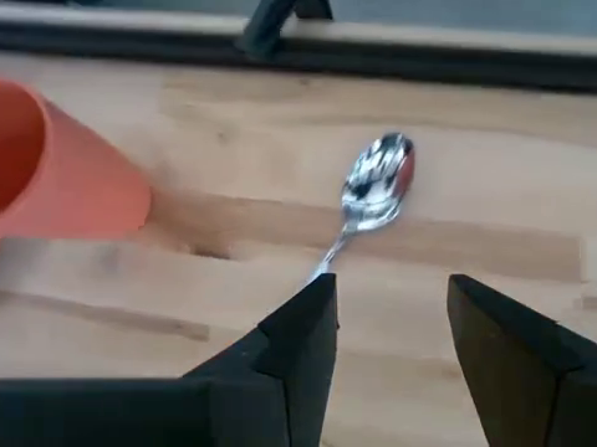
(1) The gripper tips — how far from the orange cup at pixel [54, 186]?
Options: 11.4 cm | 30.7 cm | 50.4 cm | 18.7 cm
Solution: 18.7 cm
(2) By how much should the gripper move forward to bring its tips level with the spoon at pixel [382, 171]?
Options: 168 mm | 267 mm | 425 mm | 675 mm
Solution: 168 mm
